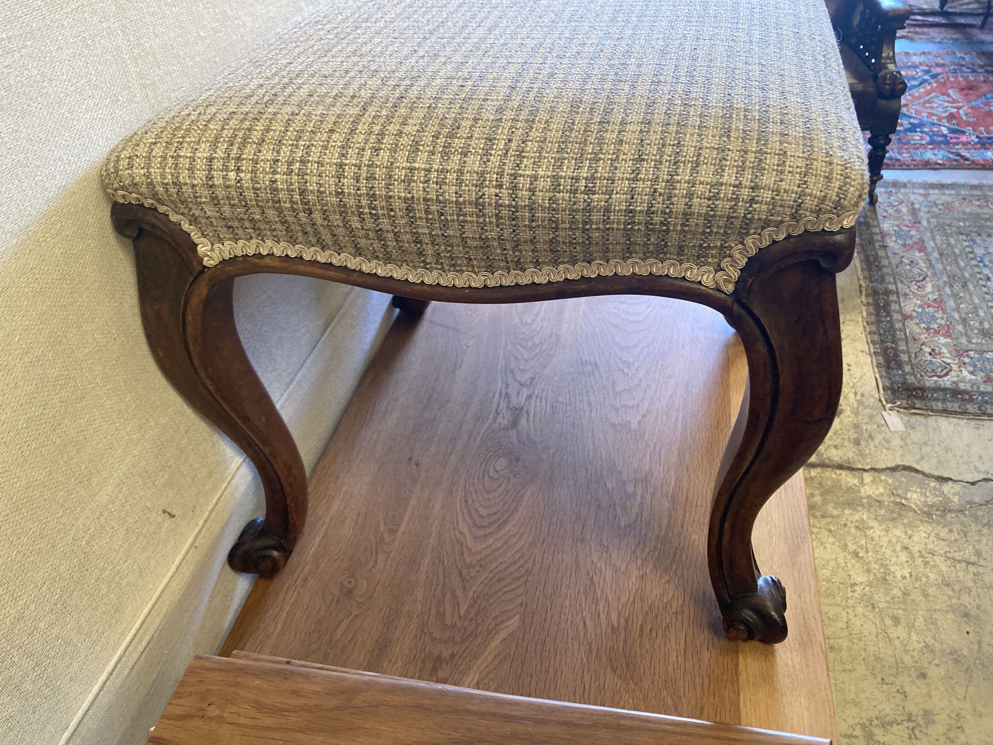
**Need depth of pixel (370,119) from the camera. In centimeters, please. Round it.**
About 53 centimeters

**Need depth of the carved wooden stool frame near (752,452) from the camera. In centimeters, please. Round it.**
About 59 centimeters

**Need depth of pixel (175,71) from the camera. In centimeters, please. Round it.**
About 64 centimeters

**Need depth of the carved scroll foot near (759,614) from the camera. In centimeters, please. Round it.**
About 67 centimeters

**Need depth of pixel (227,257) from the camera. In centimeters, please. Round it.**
About 56 centimeters

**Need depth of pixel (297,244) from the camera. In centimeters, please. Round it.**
About 55 centimeters

